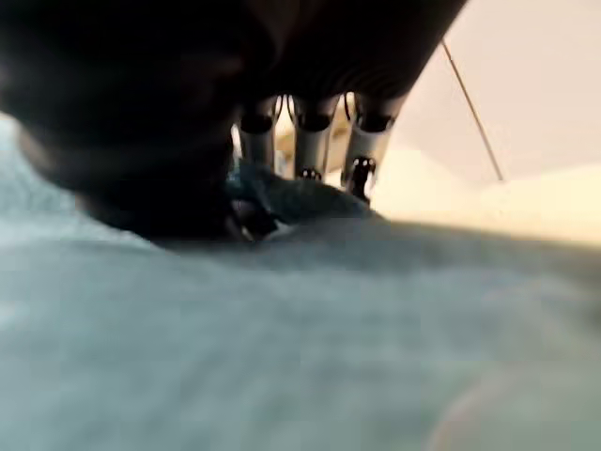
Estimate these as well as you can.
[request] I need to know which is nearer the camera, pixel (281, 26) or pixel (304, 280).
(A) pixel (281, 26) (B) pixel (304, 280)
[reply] A
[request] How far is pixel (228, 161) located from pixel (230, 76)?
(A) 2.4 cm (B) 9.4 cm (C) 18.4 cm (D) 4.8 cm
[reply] A
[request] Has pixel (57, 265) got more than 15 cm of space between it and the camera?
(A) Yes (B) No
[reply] B
